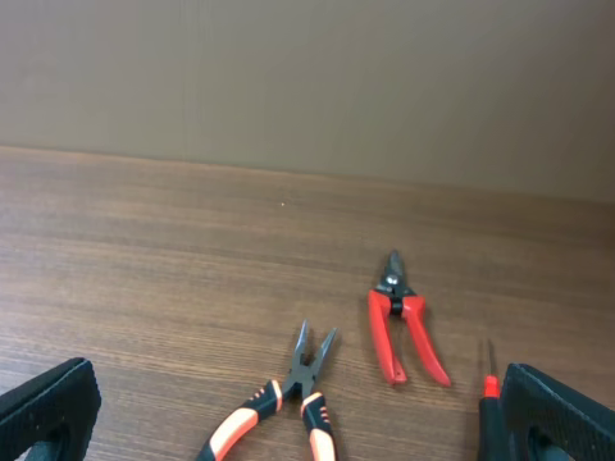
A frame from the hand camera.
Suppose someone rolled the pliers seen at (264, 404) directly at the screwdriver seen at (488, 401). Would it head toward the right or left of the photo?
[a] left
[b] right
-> [b]
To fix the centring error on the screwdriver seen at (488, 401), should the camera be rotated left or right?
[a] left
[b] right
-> [b]
